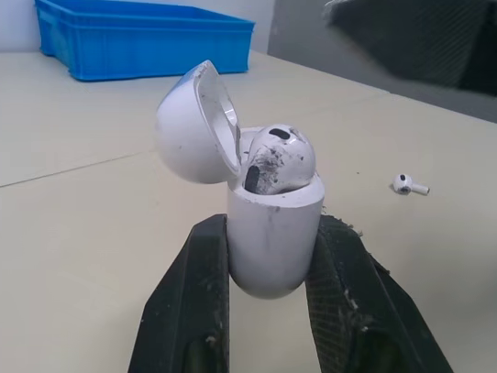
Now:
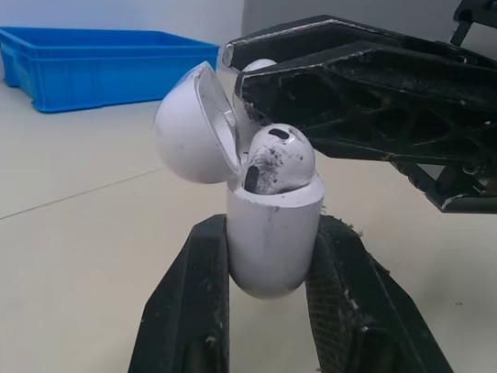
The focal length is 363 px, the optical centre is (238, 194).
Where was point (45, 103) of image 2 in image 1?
[82, 71]
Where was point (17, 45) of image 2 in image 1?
[57, 12]
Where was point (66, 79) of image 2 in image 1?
[104, 48]
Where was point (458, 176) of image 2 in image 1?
out of view
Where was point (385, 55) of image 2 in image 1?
moved
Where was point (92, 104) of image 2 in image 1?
[127, 76]
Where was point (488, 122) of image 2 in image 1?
moved
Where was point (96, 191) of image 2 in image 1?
[137, 158]
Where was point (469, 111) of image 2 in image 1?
moved
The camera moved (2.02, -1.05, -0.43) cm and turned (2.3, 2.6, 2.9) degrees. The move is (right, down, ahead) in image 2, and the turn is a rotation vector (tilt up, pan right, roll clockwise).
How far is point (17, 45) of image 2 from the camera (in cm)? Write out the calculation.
Match in image 1: (57, 12)
Lens distortion: small
Without the rotation = (57, 12) rotated by (-2.3, -2.6, -2.9) degrees = (31, 35)
Disparity in x = 31 - 17 = 14 px
Pixels from centre = 31 - 238 = -207 px
Depth = (focal length * move right - pixels from centre * move ahead) / disparity = (363 * 2.02 - (-207) * (-0.43)) / 14 = (733.26 - 89.01) / 14 = 644.25 / 14 = 46.0 cm
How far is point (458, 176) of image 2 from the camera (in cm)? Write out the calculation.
Match in image 1: out of view, so can't triangulate
Estimated depth ≈ 10.5 cm
